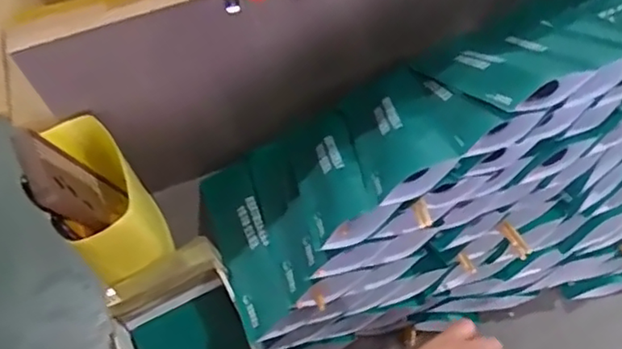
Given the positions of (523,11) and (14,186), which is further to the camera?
(14,186)

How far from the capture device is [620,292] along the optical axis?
1.618 feet

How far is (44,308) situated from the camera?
1628 mm

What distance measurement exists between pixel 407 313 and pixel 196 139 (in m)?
0.338

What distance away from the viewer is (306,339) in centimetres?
47.0

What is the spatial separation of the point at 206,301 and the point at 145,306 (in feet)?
0.164

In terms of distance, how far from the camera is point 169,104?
2.182 feet

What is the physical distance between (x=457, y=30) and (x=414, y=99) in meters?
0.156

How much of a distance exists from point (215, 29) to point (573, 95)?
1.102 ft

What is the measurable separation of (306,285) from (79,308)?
4.499ft

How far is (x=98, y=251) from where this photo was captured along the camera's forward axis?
0.512 meters

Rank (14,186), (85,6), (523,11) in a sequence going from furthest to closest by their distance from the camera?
1. (14,186)
2. (85,6)
3. (523,11)

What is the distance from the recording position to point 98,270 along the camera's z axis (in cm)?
52.8

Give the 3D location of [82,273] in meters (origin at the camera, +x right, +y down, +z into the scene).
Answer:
(-0.575, 0.261, 1.622)

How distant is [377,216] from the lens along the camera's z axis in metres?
0.427

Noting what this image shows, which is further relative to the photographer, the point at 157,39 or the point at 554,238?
the point at 157,39

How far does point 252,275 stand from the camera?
50.9 centimetres

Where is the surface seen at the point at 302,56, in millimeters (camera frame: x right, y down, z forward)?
(-6, -121, 635)

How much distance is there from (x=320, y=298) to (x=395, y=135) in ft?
0.492

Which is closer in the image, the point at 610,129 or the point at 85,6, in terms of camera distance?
the point at 610,129

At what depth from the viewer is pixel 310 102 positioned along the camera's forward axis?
68.1 centimetres

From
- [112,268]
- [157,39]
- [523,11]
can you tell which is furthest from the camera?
[523,11]

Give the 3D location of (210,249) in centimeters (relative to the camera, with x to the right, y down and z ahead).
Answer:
(-8.5, 6.7, 53.7)
